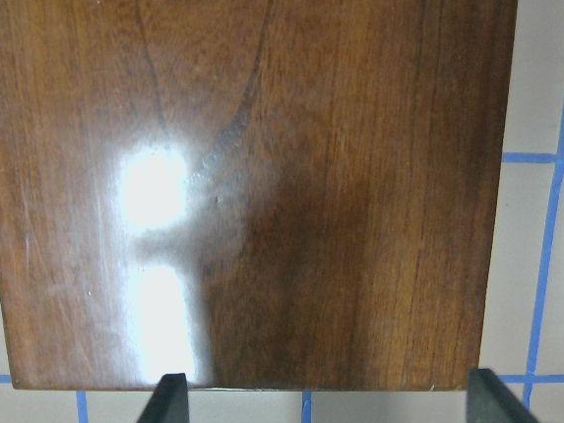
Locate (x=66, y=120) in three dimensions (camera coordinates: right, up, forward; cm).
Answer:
(-10.4, 4.4, 22.3)

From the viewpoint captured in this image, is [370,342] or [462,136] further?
[370,342]

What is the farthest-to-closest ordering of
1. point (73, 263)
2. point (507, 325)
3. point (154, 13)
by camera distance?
1. point (507, 325)
2. point (73, 263)
3. point (154, 13)

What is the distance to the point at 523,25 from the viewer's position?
1.363 ft

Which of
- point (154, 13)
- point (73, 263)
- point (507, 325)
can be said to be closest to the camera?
point (154, 13)

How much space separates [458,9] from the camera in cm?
21.4

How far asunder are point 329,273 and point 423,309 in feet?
0.182

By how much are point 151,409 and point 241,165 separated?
0.131 metres

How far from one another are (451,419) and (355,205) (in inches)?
14.99

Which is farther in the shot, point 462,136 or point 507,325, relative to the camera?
point 507,325

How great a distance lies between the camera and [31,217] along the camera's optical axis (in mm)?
233

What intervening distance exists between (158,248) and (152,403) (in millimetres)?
120

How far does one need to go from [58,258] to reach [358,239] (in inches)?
6.13

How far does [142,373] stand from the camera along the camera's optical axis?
252mm

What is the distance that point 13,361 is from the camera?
250 millimetres

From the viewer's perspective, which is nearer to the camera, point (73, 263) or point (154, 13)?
point (154, 13)

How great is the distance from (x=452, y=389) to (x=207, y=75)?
0.705ft

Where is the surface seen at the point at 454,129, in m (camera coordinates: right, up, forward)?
(0.085, 0.041, 0.225)

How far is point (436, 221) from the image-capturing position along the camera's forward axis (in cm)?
23.4

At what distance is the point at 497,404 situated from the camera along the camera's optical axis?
12.2 centimetres

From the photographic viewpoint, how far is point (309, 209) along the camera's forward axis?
233 millimetres

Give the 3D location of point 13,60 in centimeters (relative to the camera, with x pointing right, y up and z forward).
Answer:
(-12.7, 7.1, 21.7)

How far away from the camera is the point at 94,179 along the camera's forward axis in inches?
9.02
